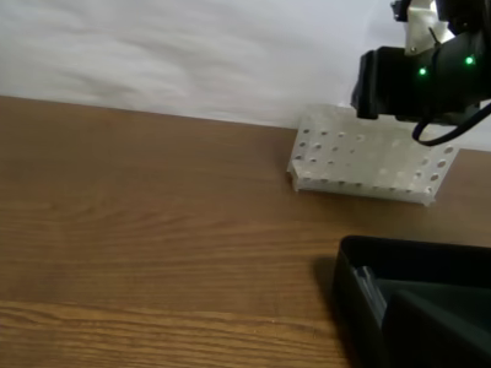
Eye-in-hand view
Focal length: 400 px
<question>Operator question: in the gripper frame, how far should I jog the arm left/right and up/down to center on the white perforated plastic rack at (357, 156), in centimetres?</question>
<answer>right: 18.9; down: 11.9</answer>
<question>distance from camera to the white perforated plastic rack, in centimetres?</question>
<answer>46.4</answer>
